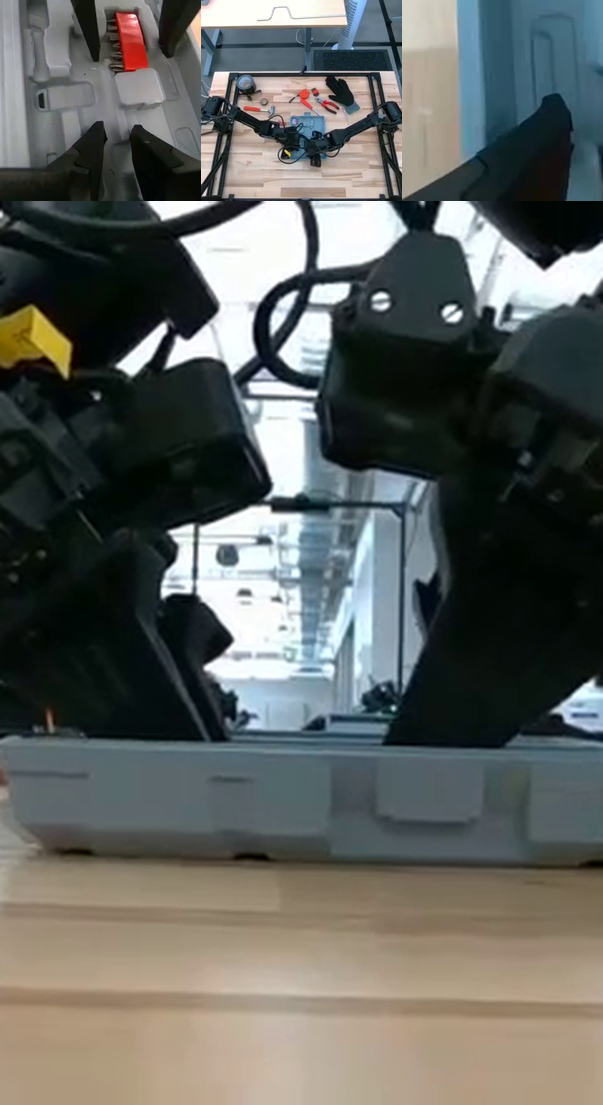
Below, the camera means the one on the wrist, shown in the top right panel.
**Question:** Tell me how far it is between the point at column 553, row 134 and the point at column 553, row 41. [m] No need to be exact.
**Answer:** The distance is about 0.04 meters.

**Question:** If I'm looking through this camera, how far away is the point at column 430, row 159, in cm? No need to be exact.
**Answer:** I'd estimate 14 centimeters.

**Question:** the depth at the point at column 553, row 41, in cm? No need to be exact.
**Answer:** Around 12 centimeters.

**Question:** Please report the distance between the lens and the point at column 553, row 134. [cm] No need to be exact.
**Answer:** The depth is 9 centimeters.

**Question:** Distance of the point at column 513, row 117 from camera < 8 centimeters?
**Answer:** no

